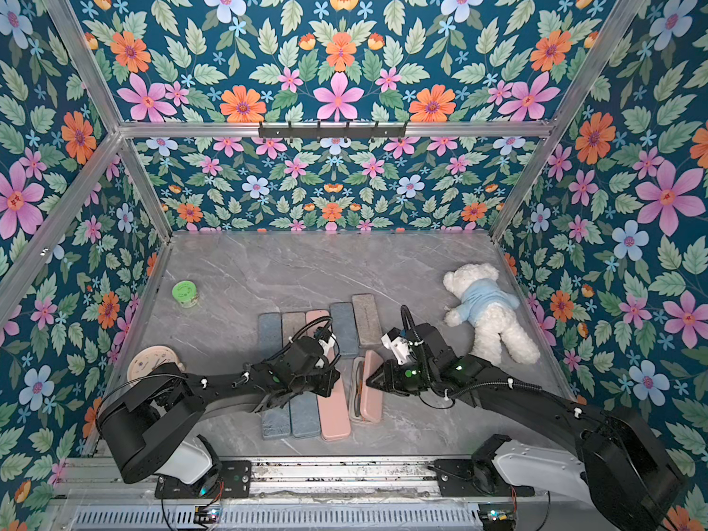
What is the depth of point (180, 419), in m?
0.441
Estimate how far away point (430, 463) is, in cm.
77.6
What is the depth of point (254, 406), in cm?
60.2
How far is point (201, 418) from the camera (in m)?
0.457
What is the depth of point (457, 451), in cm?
79.1
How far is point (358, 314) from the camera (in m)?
0.979
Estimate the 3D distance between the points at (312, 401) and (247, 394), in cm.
30.6
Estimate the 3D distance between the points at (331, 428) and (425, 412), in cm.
23.8
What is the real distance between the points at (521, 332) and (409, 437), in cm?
40.4
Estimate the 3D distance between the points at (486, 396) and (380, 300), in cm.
49.8
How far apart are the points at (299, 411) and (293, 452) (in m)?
0.088
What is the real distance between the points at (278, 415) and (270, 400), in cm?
20.8
